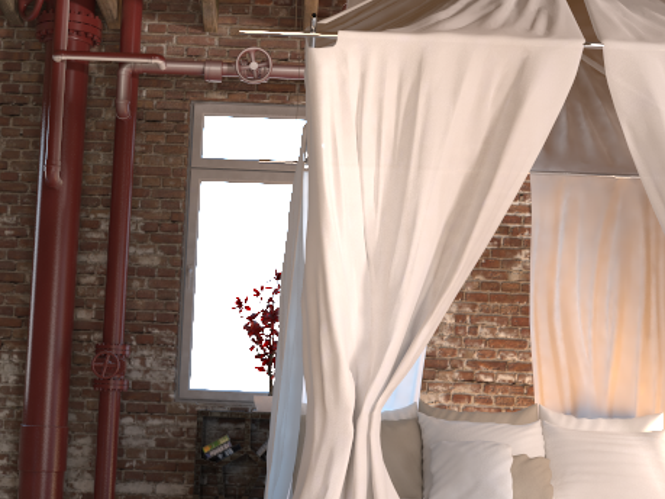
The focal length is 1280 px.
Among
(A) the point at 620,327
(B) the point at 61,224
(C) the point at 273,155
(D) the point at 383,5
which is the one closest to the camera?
(D) the point at 383,5

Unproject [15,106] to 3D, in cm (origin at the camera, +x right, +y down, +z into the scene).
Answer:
(-190, -85, 759)

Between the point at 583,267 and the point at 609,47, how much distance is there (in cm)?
234

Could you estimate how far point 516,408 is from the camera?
747 cm

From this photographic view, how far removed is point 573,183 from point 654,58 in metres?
2.25

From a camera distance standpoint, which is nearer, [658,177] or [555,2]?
[658,177]

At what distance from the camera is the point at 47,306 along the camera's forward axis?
714 cm

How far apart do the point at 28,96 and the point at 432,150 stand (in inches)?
165

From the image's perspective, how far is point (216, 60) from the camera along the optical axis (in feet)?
23.9

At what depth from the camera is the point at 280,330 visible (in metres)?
6.00

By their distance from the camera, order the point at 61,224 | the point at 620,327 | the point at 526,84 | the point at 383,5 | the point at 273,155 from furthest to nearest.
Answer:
1. the point at 273,155
2. the point at 61,224
3. the point at 620,327
4. the point at 383,5
5. the point at 526,84

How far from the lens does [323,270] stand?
3.96 metres

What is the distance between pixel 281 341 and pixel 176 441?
1.69m

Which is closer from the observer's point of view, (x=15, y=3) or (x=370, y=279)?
(x=370, y=279)

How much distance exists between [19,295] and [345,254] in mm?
3949

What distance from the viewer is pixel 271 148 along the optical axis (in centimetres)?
770

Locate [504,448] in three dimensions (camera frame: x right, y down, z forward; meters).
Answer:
(0.78, 0.90, 5.77)

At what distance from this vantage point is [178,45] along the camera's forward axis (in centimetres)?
767

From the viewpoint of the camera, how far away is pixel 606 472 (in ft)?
19.2

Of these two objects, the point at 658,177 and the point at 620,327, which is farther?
the point at 620,327

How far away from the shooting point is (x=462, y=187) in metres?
4.09

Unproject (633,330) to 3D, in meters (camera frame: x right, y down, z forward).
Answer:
(1.47, 0.39, 6.27)

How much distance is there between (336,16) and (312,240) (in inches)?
28.2
